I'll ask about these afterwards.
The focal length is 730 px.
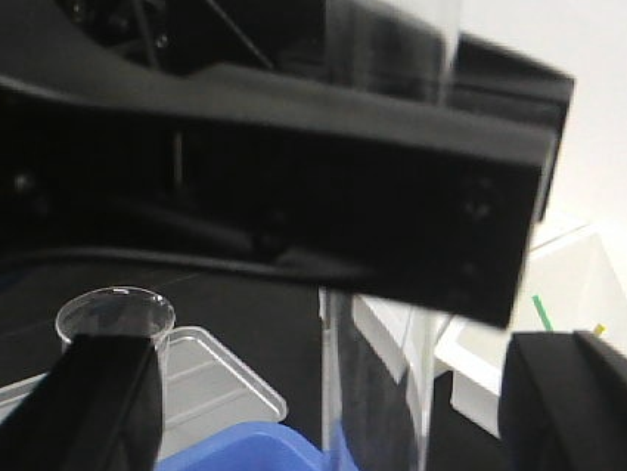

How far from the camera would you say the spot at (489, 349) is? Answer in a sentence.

The range from the camera to the spot at (489, 349) is 616 millimetres.

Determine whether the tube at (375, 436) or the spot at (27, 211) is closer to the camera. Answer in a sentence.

Of the spot at (27, 211) and the tube at (375, 436), the one nearer the lens is the spot at (27, 211).

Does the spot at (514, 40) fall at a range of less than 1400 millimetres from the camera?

yep

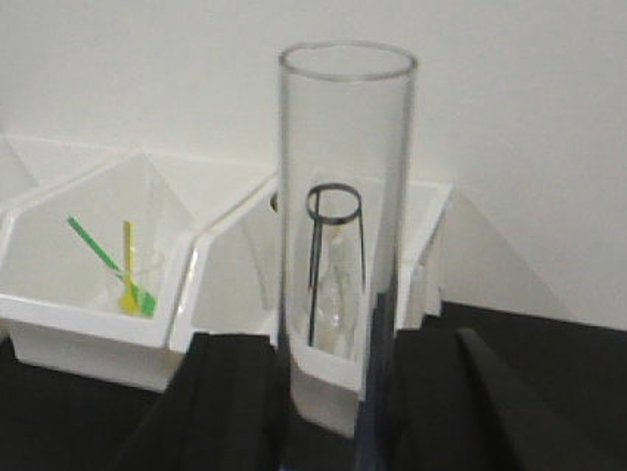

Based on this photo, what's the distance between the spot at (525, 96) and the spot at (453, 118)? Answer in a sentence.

The distance separating the spot at (525, 96) and the spot at (453, 118) is roughly 63 millimetres.

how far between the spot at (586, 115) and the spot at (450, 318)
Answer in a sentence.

The real-world distance between the spot at (586, 115) and the spot at (450, 318) is approximately 209 millimetres.

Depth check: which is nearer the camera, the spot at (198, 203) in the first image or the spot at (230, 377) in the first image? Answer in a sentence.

The nearer to the camera, of the spot at (198, 203) in the first image and the spot at (230, 377) in the first image, is the spot at (198, 203) in the first image.

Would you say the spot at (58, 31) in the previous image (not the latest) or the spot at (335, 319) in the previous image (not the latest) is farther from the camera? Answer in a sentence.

Of the spot at (58, 31) in the previous image (not the latest) and the spot at (335, 319) in the previous image (not the latest), the one farther from the camera is the spot at (335, 319) in the previous image (not the latest).

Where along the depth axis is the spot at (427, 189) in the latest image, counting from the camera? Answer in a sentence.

From the lens, the spot at (427, 189) in the latest image is about 640 millimetres away.

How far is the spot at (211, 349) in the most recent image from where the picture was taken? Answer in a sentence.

The spot at (211, 349) in the most recent image is at a depth of 109 millimetres.

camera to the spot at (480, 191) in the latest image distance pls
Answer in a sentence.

The scene depth at the spot at (480, 191) in the latest image is 638 millimetres.

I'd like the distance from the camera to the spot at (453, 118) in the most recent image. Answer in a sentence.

The estimated depth of the spot at (453, 118) in the most recent image from the camera is 621 millimetres.

